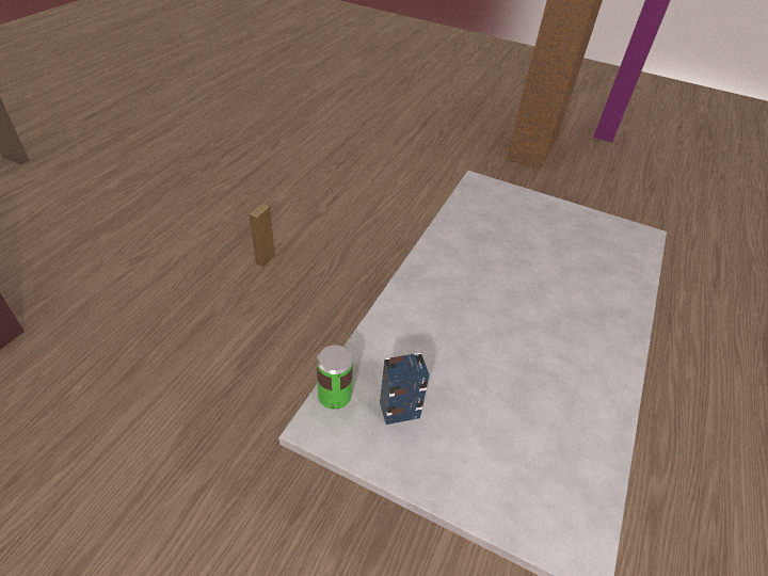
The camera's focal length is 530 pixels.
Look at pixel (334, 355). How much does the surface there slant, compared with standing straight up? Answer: 90 degrees
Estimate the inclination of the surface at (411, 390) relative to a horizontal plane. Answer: 90 degrees
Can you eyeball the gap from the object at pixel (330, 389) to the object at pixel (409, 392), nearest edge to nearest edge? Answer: 5.6 cm
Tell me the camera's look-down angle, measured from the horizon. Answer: 45 degrees
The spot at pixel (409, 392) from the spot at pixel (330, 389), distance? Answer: 14.6 cm
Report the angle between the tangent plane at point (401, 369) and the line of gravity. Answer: 90 degrees
